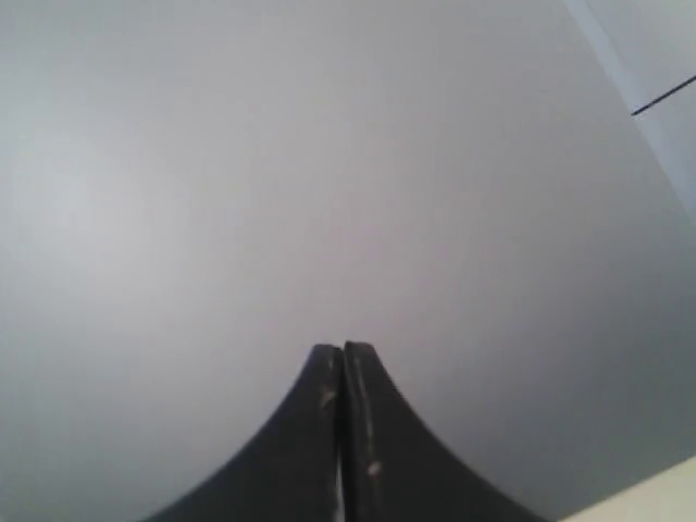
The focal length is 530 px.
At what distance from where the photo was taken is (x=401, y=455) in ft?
0.244

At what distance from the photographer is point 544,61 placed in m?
0.601

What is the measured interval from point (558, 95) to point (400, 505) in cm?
62.3

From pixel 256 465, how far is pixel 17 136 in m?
0.595

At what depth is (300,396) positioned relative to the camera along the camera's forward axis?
91 mm

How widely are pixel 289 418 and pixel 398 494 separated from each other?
2.5 centimetres

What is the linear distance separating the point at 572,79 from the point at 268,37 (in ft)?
1.118

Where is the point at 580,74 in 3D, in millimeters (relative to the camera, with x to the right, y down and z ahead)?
(263, -185, 609)

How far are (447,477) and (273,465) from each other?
2.3cm

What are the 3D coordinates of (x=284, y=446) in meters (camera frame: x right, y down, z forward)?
(-0.009, 0.029, 0.076)

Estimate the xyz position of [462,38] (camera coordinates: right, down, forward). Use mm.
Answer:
(126, -218, 588)

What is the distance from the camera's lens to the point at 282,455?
7.4 centimetres

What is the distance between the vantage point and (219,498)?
0.206 ft

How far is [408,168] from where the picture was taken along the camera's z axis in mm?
586

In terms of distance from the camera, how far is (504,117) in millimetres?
600

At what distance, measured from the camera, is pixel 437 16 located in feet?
1.916

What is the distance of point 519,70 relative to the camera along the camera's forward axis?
59.9 centimetres
